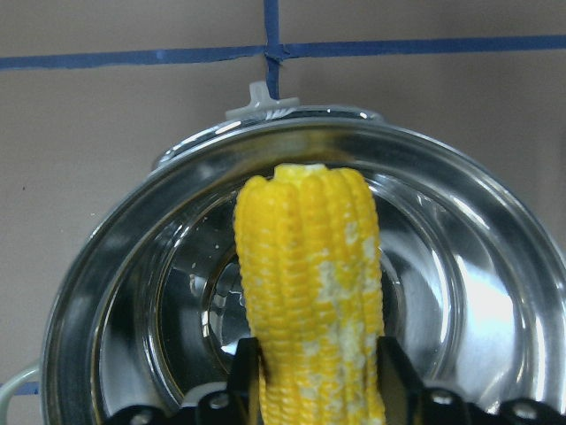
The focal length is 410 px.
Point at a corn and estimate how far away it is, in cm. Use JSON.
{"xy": [305, 223], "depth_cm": 14.2}
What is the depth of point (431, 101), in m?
0.30
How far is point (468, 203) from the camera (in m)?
0.18
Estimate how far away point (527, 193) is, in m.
0.31
